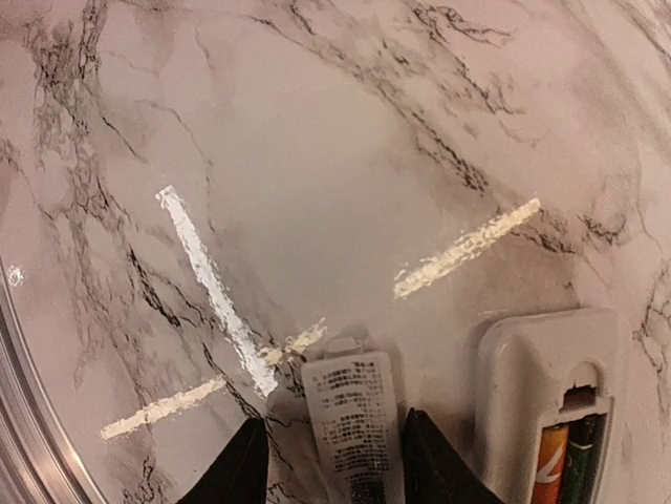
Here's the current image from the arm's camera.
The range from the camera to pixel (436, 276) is 9.9 centimeters.
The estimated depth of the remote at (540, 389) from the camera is 7.3 centimeters.
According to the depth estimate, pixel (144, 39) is 11.5 centimeters from the camera.
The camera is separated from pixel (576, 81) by 9.9 centimeters.
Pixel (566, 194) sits 9.7 centimeters from the camera.
